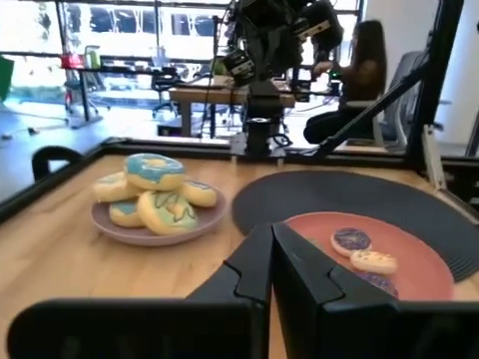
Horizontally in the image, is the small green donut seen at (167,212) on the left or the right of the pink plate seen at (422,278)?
Left

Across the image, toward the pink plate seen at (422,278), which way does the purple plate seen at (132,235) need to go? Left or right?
Right

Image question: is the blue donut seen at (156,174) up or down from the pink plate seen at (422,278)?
Up

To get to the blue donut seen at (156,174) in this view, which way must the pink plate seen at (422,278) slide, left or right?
Left

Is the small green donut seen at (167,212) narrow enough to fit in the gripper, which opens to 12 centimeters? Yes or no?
Yes

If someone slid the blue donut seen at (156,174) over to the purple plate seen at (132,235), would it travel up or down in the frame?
Down

